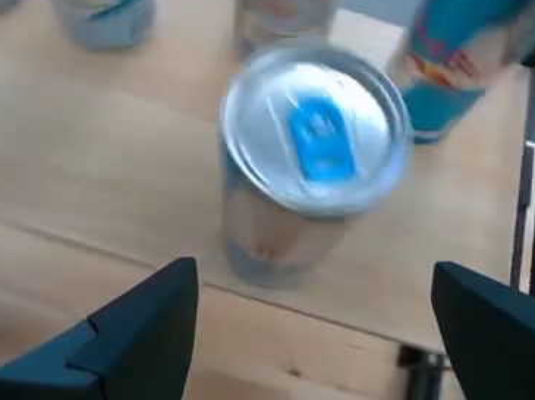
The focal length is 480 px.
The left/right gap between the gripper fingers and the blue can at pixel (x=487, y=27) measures 2.8 inches to the right.
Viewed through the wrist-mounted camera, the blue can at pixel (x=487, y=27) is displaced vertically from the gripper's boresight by 2.1 inches up.
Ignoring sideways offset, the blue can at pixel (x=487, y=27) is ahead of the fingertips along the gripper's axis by 4.2 inches.
